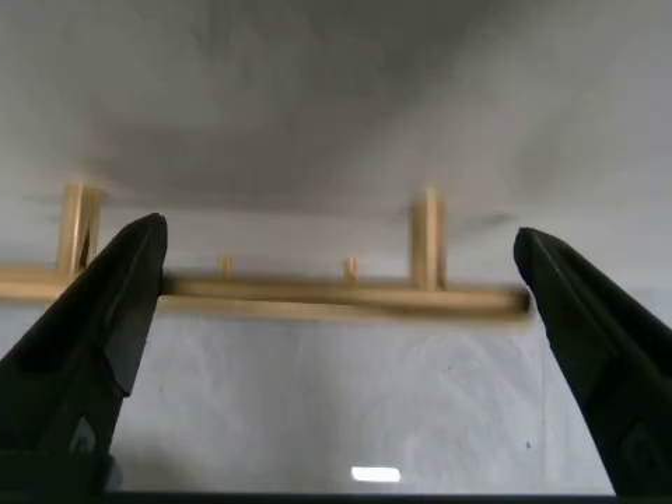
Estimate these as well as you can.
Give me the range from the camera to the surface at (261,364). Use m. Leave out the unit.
0.528

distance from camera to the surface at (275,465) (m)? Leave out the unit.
0.526

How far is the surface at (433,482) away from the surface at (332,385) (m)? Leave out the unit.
0.162

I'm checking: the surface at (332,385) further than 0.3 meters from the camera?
Yep.

